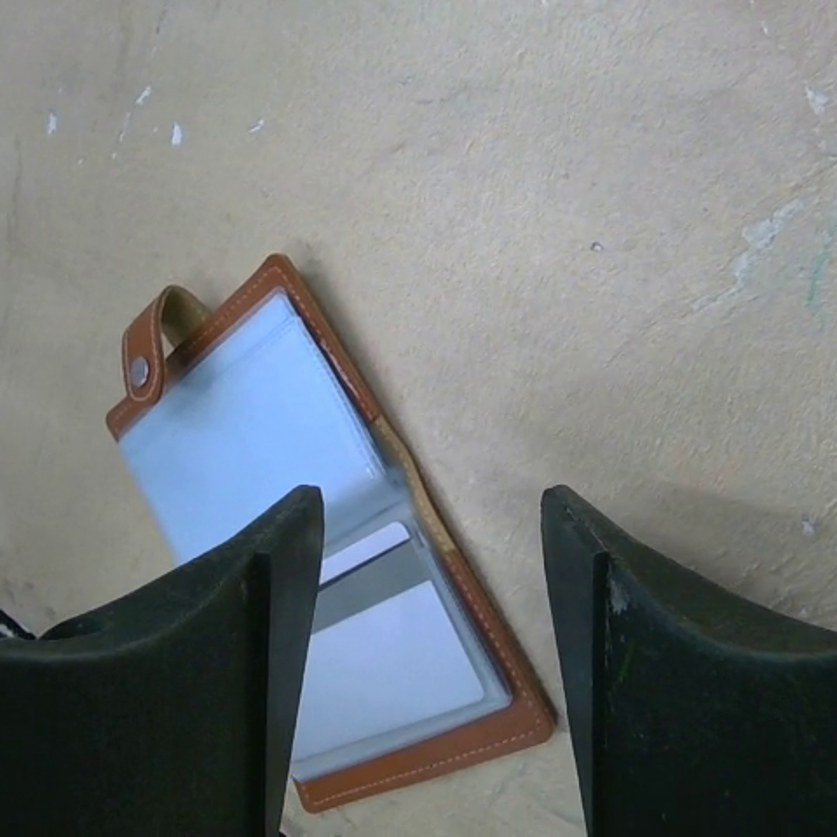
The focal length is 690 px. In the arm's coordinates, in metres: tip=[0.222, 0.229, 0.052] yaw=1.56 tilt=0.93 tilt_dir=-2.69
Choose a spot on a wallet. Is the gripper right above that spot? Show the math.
Wallet: pixel (419, 689)
Going straight down, the gripper lands at: (511, 474)
Gap right in the picture ≈ -0.025 m
Gap up in the picture ≈ -0.064 m
Picture right, in the arm's axes = (cos(yaw), sin(yaw)) = (cos(1.56), sin(1.56)) = (0.011, 1.000)
Picture up, in the arm's axes = (-sin(yaw), cos(yaw)) = (-1.000, 0.011)
Move = gap right × picture right + gap up × picture up = -0.025 × (0.011, 1.000) + (-0.064) × (-1.000, 0.011) = (0.064, -0.026) m
Target = tip + move = (0.222, 0.229) + (0.064, -0.026) = (0.286, 0.203) m
Length of the move = √(0.064² + (-0.026)²) = 0.069 m
Lined up (within 0.02 m)? 0.069 ≥ 0.02, so no
